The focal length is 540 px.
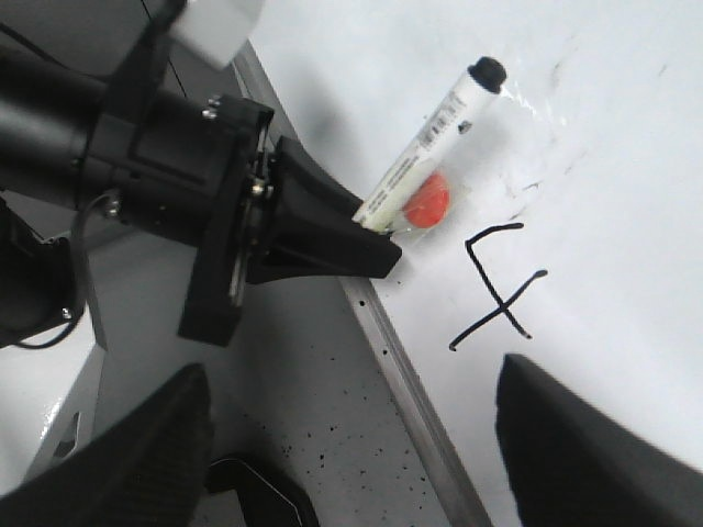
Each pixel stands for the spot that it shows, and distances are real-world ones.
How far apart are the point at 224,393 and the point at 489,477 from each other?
1043 mm

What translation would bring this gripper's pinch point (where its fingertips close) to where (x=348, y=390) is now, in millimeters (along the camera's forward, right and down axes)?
(925, -14, 236)

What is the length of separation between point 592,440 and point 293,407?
1077 mm

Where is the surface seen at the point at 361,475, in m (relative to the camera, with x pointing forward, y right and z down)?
(0.994, 0.011, 0.411)

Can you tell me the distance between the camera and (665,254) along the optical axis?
21.2 cm

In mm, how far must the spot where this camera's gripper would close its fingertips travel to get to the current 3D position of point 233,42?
140

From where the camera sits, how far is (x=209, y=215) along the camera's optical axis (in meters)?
0.223

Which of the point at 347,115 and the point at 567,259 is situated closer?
the point at 567,259

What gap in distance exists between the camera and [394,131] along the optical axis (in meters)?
0.310

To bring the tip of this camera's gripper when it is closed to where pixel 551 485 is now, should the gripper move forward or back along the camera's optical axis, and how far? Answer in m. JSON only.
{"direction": "back", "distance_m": 0.030}

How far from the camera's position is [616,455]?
0.246 feet

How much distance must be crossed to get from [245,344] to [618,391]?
105.8cm

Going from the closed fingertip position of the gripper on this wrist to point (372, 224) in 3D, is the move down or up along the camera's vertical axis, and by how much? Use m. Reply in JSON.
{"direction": "up", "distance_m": 0.045}

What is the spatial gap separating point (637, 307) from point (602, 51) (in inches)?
4.32

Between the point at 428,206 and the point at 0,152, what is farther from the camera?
the point at 428,206

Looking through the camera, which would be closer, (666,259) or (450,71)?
(666,259)

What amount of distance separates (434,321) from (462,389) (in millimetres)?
37

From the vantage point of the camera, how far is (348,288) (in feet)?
1.050

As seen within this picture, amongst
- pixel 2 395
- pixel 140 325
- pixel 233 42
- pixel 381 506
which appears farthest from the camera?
pixel 140 325

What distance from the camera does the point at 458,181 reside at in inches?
10.95

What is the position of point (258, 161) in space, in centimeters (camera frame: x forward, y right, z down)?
(24.0, -4.3, -4.0)

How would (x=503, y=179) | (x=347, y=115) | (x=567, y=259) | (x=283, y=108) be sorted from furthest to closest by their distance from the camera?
(x=283, y=108)
(x=347, y=115)
(x=503, y=179)
(x=567, y=259)

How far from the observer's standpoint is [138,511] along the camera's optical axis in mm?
76

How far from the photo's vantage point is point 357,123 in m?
0.332

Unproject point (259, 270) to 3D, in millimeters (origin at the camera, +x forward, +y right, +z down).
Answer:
(253, -45, 9)

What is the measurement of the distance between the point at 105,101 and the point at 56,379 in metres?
0.307

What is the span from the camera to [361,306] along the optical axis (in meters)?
0.313
